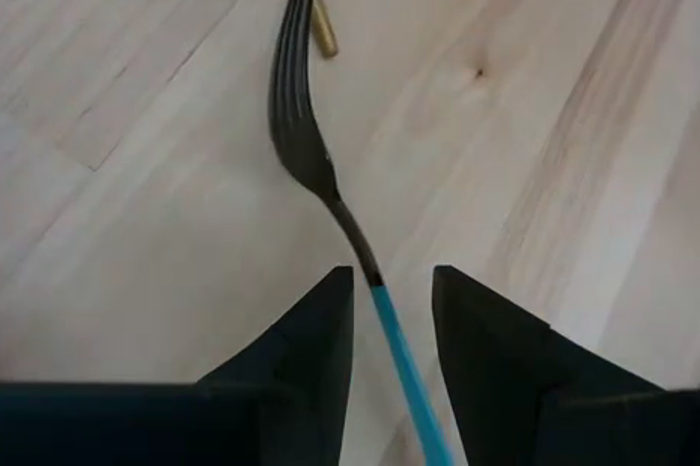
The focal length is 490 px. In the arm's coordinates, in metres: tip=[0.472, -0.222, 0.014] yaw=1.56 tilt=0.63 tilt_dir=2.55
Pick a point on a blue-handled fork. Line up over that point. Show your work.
Blue-handled fork: at (313, 151)
Going straight down, the gripper lands at: (365, 285)
Offset right in the picture ≈ -0.013 m
Offset up in the picture ≈ 0.033 m
Picture right, in the arm's axes = (cos(yaw), sin(yaw)) = (cos(1.56), sin(1.56)) = (0.011, 1.000)
Picture up, in the arm's axes = (-sin(yaw), cos(yaw)) = (-1.000, 0.011)
Move = offset right × picture right + offset up × picture up = -0.013 × (0.011, 1.000) + 0.033 × (-1.000, 0.011) = (-0.033, -0.013) m
New position = tip + move = (0.472, -0.222) + (-0.033, -0.013) = (0.439, -0.235) m
Length of the move = √((-0.033)² + (-0.013)²) = 0.035 m
Already lined up (within 0.02 m)? 0.035 ≥ 0.02, so no
